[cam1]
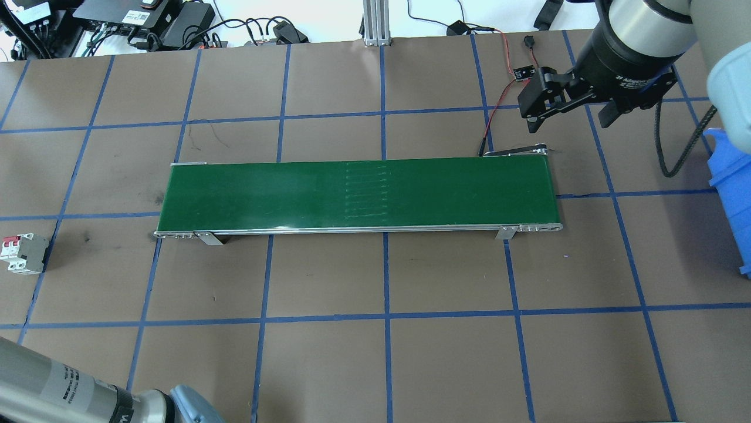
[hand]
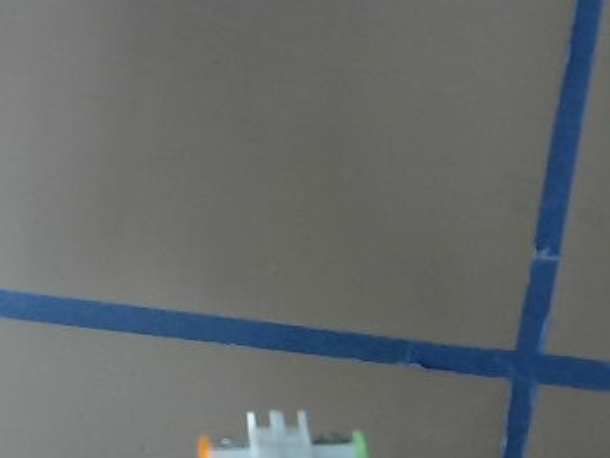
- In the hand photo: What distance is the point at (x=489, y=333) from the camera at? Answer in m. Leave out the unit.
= 0.302
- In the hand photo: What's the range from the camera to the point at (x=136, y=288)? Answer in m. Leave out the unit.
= 0.285
